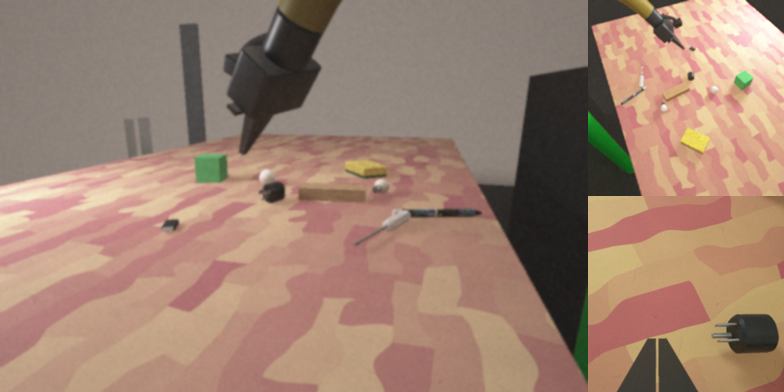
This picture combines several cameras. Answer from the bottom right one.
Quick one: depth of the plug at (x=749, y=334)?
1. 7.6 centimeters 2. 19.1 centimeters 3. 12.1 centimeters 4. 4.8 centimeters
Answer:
2. 19.1 centimeters
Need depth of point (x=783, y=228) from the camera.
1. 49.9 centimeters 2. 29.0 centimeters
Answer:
2. 29.0 centimeters
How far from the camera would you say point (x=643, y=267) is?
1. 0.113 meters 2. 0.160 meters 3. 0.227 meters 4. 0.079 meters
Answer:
3. 0.227 meters
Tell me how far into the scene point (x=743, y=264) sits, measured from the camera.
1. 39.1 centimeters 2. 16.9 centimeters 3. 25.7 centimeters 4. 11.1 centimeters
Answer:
3. 25.7 centimeters
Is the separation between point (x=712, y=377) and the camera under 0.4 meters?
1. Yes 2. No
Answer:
1. Yes
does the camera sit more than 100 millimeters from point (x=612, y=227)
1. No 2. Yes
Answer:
2. Yes
